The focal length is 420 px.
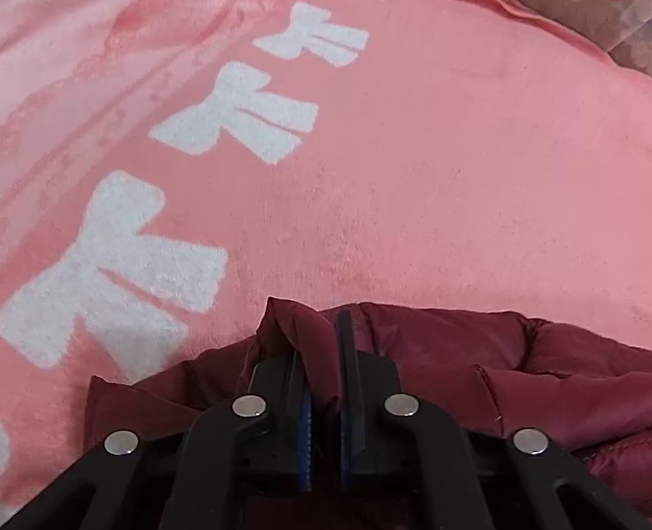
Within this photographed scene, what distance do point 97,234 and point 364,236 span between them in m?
0.14

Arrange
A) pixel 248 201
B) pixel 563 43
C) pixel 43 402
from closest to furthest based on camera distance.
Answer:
pixel 43 402, pixel 248 201, pixel 563 43

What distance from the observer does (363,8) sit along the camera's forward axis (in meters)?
0.38

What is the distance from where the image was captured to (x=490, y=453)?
0.07 m

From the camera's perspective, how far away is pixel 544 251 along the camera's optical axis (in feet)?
0.81

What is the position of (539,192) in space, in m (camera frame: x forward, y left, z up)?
(0.279, -0.159, 0.051)

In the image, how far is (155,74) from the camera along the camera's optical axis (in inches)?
11.14

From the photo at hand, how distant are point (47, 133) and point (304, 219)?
188mm

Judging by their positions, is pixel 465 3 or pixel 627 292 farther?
pixel 465 3

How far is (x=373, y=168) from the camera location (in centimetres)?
26.2

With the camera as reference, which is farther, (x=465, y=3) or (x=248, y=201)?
(x=465, y=3)

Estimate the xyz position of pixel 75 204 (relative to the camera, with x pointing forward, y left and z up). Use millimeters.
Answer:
(197, 137, 30)

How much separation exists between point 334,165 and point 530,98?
0.24m

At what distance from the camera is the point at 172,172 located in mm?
223

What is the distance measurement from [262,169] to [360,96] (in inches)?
4.77

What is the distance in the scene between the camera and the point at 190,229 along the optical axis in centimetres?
20.3

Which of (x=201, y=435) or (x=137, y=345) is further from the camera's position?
(x=137, y=345)

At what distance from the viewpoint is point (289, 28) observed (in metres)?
0.35

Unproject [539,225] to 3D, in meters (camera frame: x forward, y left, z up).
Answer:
(0.258, -0.146, 0.024)

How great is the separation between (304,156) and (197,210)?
0.08 meters

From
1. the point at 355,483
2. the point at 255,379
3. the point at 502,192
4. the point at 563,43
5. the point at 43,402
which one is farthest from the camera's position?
the point at 563,43

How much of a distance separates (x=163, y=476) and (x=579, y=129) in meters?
0.42

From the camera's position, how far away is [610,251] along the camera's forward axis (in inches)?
10.11
